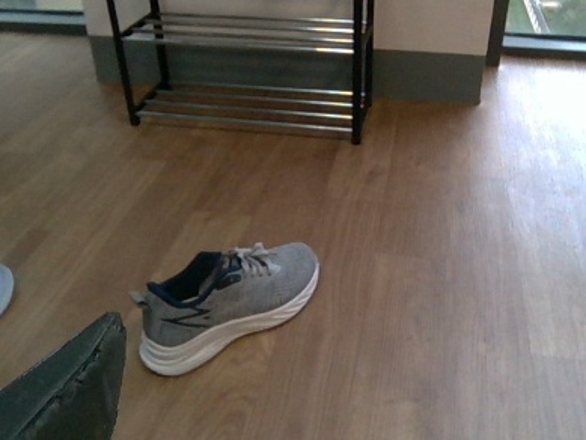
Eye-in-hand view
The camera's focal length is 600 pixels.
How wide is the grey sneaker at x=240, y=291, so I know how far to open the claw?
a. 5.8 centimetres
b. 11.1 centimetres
b
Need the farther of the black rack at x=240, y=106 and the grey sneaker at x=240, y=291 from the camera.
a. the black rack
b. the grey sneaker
a
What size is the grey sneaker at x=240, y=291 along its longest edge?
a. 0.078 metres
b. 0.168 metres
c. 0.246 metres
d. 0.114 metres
c
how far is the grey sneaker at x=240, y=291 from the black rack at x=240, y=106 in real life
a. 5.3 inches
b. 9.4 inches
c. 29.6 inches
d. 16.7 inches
c
